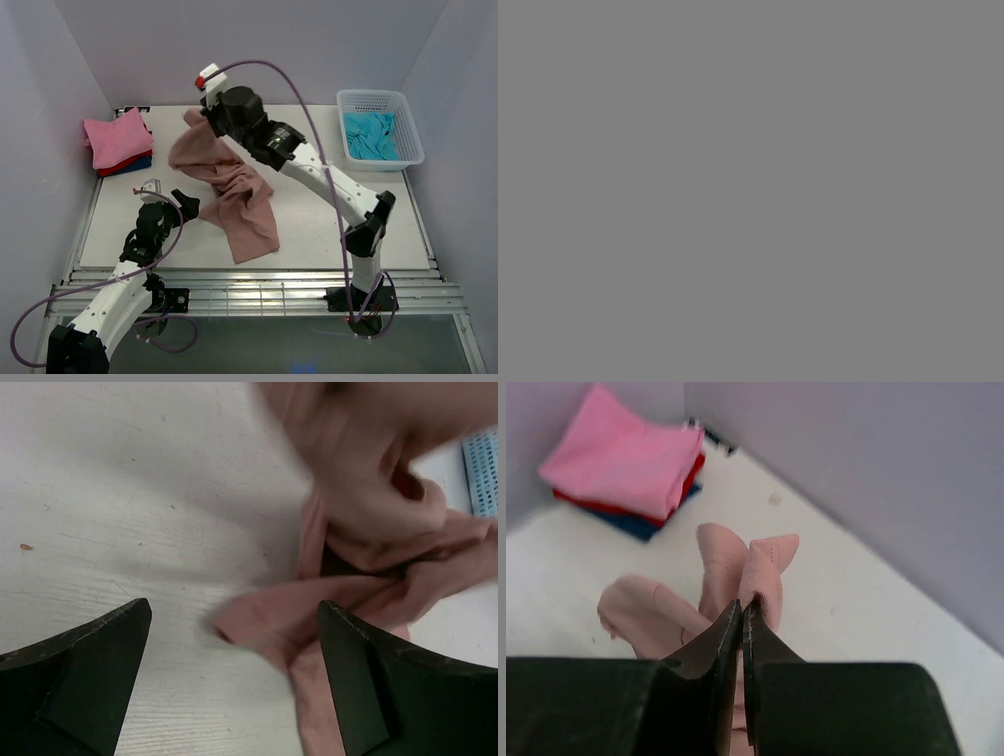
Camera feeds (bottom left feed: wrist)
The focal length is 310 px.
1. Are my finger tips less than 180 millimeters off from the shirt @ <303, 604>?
Yes.
